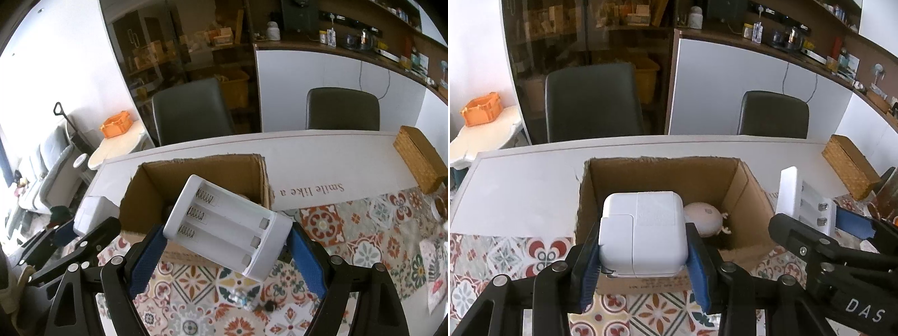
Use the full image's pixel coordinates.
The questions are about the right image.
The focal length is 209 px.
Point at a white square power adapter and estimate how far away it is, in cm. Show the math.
Location: (643, 233)
Opposite edges: (598, 236), (685, 233)
Span in the image = sqrt((685 - 598)^2 + (236 - 233)^2) = 87 px
Physical span ≈ 4.2 cm
Distance = focal length * physical span / span in the image = 209 * 4.2 / 87 = 10.1 cm
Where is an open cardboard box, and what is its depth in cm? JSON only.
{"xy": [748, 189], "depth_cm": 27.7}
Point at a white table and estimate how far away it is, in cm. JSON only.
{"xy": [520, 189], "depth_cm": 42.5}
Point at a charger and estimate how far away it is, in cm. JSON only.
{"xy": [802, 201], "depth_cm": 11.8}
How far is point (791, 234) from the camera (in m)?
0.097
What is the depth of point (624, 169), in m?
0.288
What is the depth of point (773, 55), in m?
0.806
